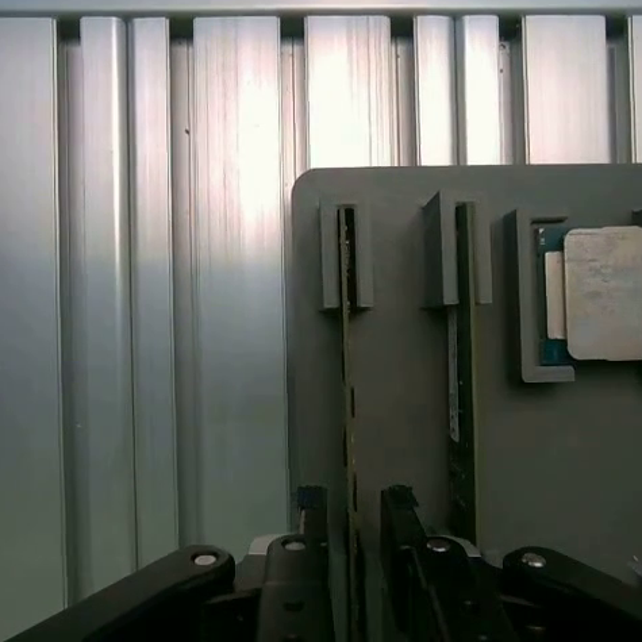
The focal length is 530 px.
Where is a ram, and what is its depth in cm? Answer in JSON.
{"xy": [349, 387], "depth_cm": 17.0}
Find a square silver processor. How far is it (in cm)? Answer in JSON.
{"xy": [621, 293], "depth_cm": 17.1}
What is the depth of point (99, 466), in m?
0.188
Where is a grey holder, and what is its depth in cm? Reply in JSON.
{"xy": [400, 439], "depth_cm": 18.2}
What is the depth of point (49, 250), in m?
0.188
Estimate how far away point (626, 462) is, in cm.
18.4
